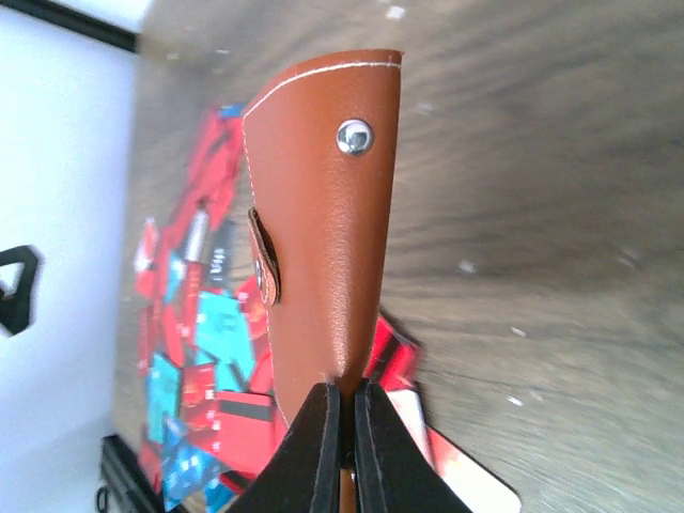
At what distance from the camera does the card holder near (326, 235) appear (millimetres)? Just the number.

84

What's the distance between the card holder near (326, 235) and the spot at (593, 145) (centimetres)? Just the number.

11.9

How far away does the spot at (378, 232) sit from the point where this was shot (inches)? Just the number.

3.3

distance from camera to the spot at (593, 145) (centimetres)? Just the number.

14.8

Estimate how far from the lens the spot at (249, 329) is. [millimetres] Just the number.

330

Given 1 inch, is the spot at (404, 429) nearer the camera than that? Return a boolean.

false

